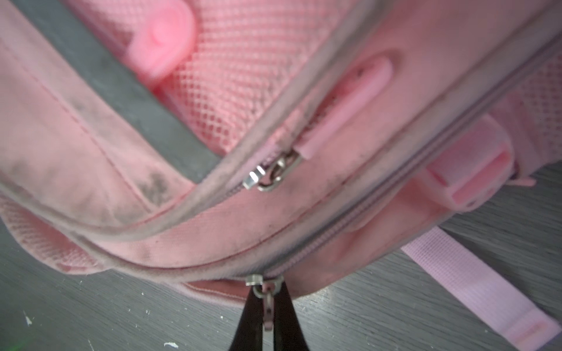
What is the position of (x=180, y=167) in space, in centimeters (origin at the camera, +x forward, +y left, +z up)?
(5.6, 2.5, 0.2)

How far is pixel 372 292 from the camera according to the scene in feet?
0.459

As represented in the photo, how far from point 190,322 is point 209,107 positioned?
0.663 feet

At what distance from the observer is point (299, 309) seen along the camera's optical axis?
0.506 ft

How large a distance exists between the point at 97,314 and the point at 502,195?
0.362 m

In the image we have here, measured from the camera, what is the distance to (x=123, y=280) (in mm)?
197

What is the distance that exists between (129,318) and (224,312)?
111 mm

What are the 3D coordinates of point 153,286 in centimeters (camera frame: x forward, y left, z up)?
(18.8, 11.2, -9.9)

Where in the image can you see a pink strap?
(474, 285)

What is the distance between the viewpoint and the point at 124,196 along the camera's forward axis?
66 mm

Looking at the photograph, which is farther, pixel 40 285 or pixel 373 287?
pixel 40 285

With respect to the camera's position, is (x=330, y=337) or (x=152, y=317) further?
(x=152, y=317)

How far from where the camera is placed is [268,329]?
0.079 meters

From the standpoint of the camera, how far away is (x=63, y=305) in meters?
0.226

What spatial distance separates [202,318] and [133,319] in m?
0.082

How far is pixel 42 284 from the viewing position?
0.231 m

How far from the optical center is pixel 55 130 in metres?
0.065

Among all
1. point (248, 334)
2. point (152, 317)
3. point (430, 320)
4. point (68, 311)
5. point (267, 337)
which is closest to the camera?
point (248, 334)
